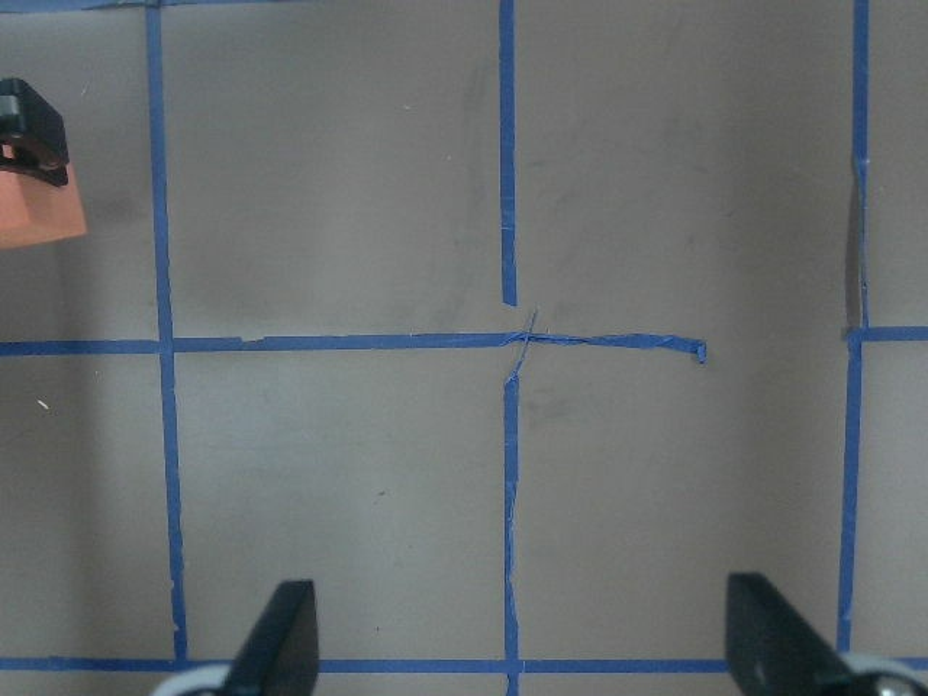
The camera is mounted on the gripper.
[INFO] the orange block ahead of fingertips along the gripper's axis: 8.9 inches
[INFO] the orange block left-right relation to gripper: left
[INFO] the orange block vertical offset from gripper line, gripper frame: 4.4 inches up
